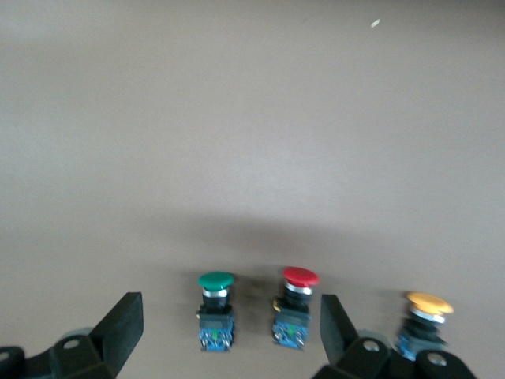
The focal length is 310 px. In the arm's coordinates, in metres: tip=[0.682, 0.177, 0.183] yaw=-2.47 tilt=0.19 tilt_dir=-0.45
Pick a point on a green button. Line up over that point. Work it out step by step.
Green button: pixel (216, 308)
Where the gripper would land: (257, 252)
Error right in the image ~ -0.043 m
Error up in the image ~ -0.058 m
Image right, in the arm's axes = (cos(yaw), sin(yaw)) = (cos(-2.47), sin(-2.47)) = (-0.783, -0.622)
Image up, in the arm's axes = (-sin(yaw), cos(yaw)) = (0.622, -0.783)
Move = error right * image right + error up * image up = -0.043 * (-0.783, -0.622) + (-0.058) * (0.622, -0.783) = (-0.002, 0.072) m
New position = tip + move = (0.682, 0.177) + (-0.002, 0.072) = (0.680, 0.249) m
Distance to move = sqrt((-0.002)**2 + 0.072**2) = 0.072 m
Lined up already (within 0.02 m)? 0.072 >= 0.02, so no
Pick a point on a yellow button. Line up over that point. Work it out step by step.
Yellow button: pixel (425, 320)
Where the gripper would land: (257, 252)
Error right in the image ~ 0.176 m
Error up in the image ~ -0.070 m
Image right, in the arm's axes = (cos(yaw), sin(yaw)) = (cos(-2.47), sin(-2.47)) = (-0.783, -0.622)
Image up, in the arm's axes = (-sin(yaw), cos(yaw)) = (0.622, -0.783)
Move = error right * image right + error up * image up = 0.176 * (-0.783, -0.622) + (-0.070) * (0.622, -0.783) = (-0.181, -0.055) m
New position = tip + move = (0.682, 0.177) + (-0.181, -0.055) = (0.501, 0.122) m
Distance to move = sqrt((-0.181)**2 + (-0.055)**2) = 0.189 m
Lined up already (within 0.02 m)? 0.189 >= 0.02, so no
